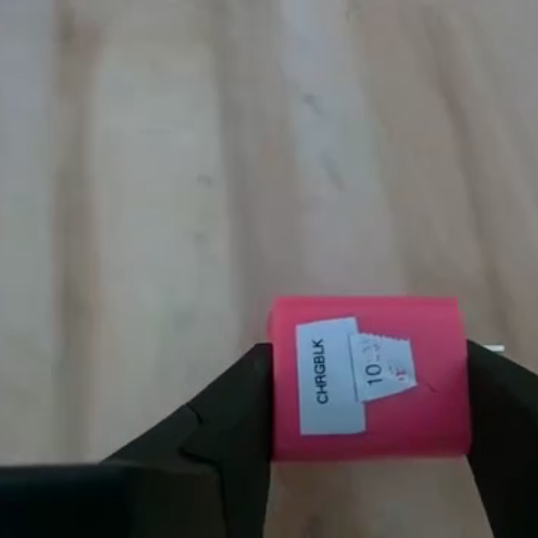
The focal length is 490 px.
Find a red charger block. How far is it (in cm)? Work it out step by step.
Position in the image: (365, 377)
Opposite edges: (274, 378), (467, 378)
Apparent size = 467 - 274 = 193 px
Actual size: about 3.7 cm
Distance = focal length * actual size / apparent size = 490 * 3.7 / 193 = 9.4 cm
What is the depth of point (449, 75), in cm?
15.3
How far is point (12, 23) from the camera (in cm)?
15.4
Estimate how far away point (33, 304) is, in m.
0.129
